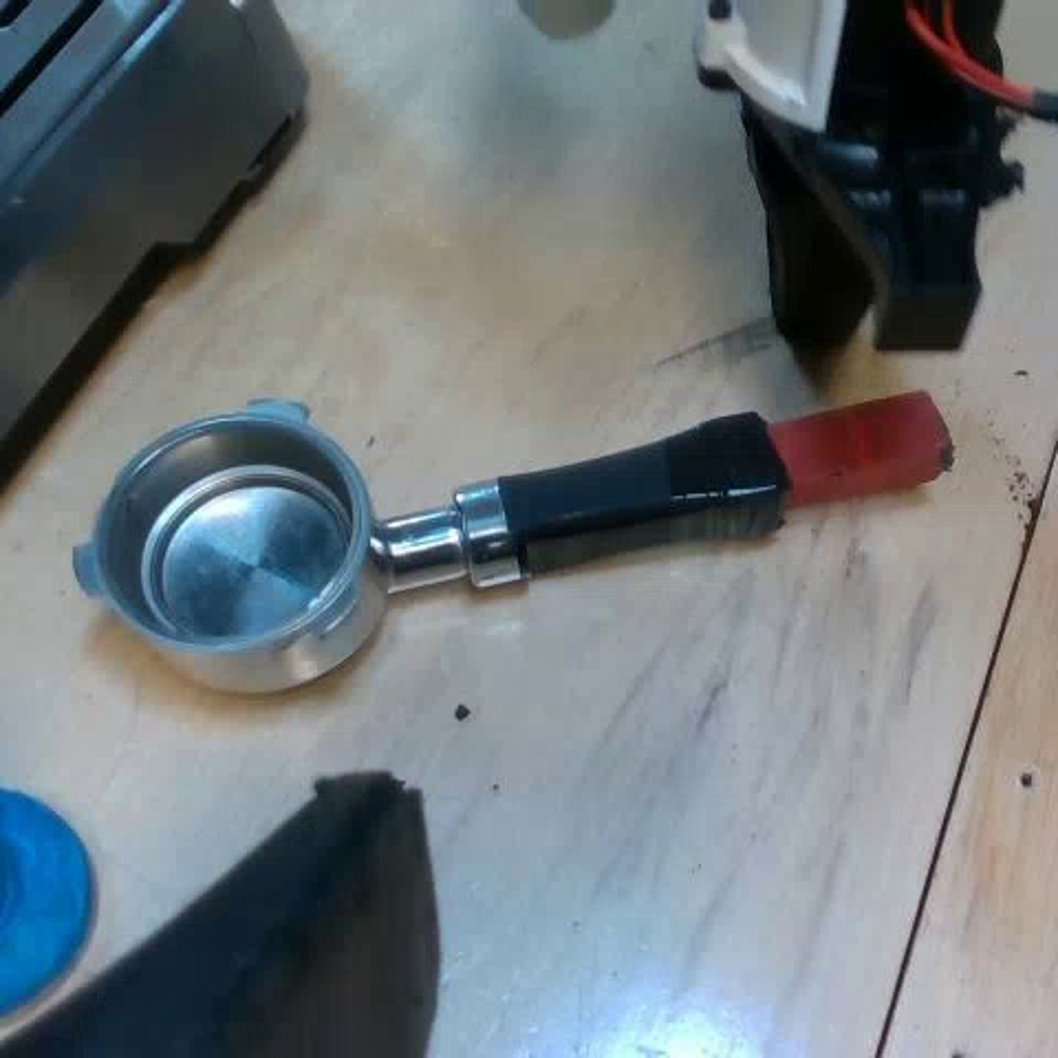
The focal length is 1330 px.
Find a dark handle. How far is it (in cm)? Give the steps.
Location: (713, 483)
Endpoints: (508, 524), (783, 469)
Size in pixels = √((783 − 508)² + (524 − 469)²) = 280 px
Physical size ≈ 7.0 cm
Distance from the camera = focal length × physical size ÷ size in pixels = 1330 × 7.0 ÷ 280 = 33.2 cm
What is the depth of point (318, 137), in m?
0.415
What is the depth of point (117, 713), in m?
0.315
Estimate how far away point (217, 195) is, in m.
0.378
